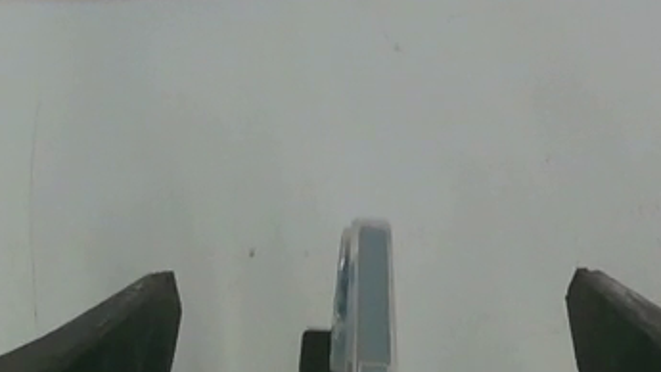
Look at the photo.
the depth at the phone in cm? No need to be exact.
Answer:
approximately 17 cm
